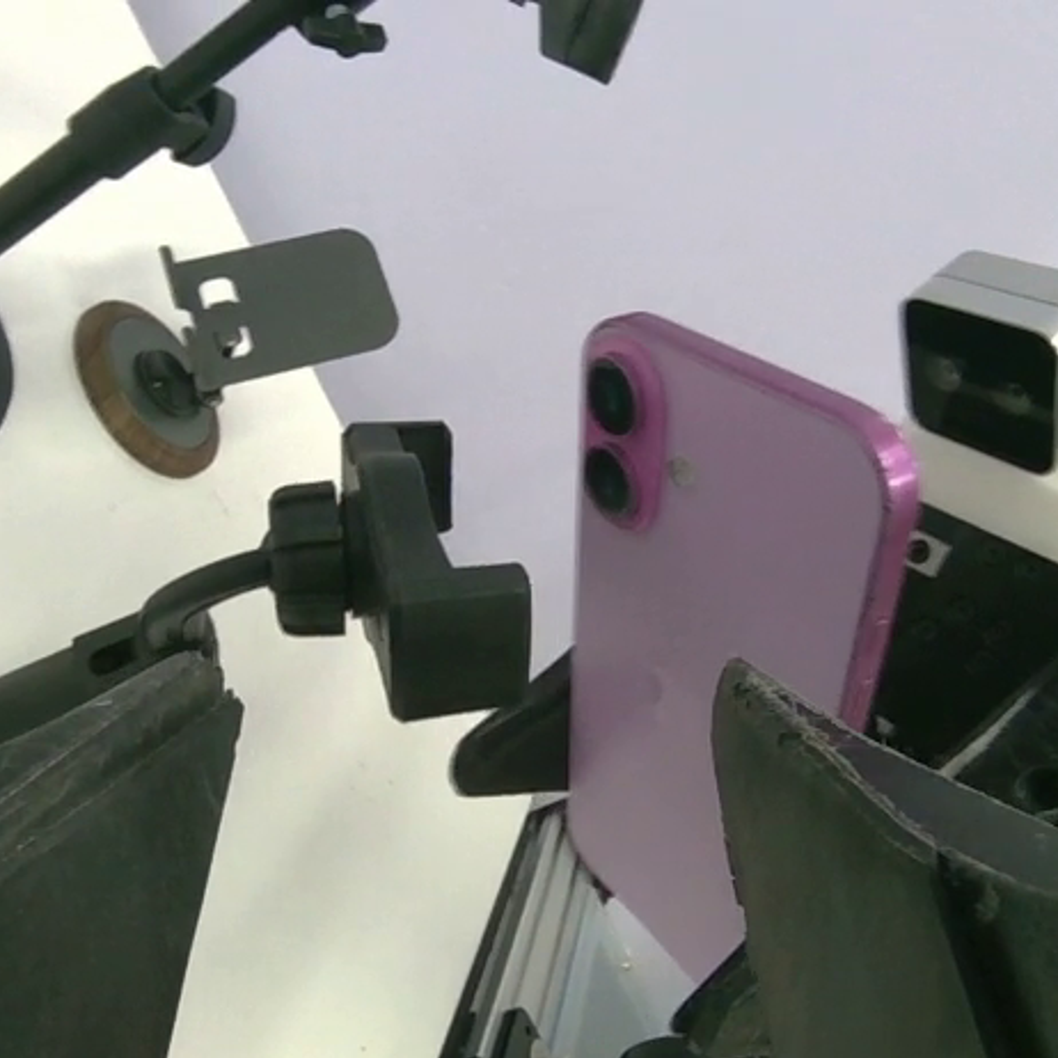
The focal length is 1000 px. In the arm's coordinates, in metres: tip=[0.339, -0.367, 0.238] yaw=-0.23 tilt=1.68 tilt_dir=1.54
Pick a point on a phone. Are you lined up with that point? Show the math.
Phone: pixel (745, 470)
Spot straight below the gripper: (413, 693)
Error right in the image ≈ 0.005 m
Error up in the image ≈ 0.026 m
Image right, in the arm's axes = (cos(yaw), sin(yaw)) = (cos(-0.23), sin(-0.23)) = (0.974, -0.228)
Image up, in the arm's axes = (-sin(yaw), cos(yaw)) = (0.228, 0.974)
Move = error right × image right + error up × image up = 0.005 × (0.974, -0.228) + 0.026 × (0.228, 0.974) = (0.011, 0.024) m
Target = tip + move = (0.339, -0.367) + (0.011, 0.024) = (0.350, -0.343) m
Distance to move = √(0.011² + 0.024²) = 0.026 m
Lined up (within 0.02 m)? 0.026 ≥ 0.02, so no
